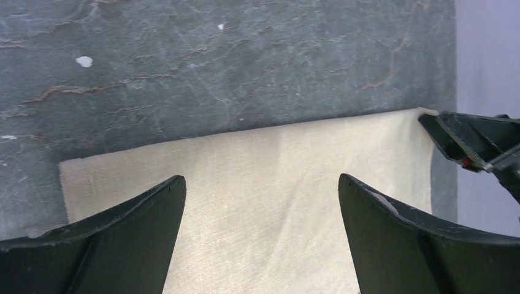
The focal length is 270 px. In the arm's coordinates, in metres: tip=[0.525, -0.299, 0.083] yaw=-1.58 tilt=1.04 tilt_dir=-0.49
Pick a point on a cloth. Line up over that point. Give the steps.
Cloth: pixel (262, 243)
Going straight down, the gripper lands at: (206, 171)
Error right in the image ~ 0.057 m
Error up in the image ~ -0.069 m
Image right, in the arm's axes = (cos(yaw), sin(yaw)) = (cos(-1.58), sin(-1.58)) = (-0.009, -1.000)
Image up, in the arm's axes = (-sin(yaw), cos(yaw)) = (1.000, -0.009)
Move = error right * image right + error up * image up = 0.057 * (-0.009, -1.000) + (-0.069) * (1.000, -0.009) = (-0.070, -0.056) m
New position = tip + move = (0.525, -0.299) + (-0.070, -0.056) = (0.455, -0.355) m
Distance to move = sqrt((-0.070)**2 + (-0.056)**2) = 0.090 m
Already lined up (within 0.02 m)? 0.090 >= 0.02, so no
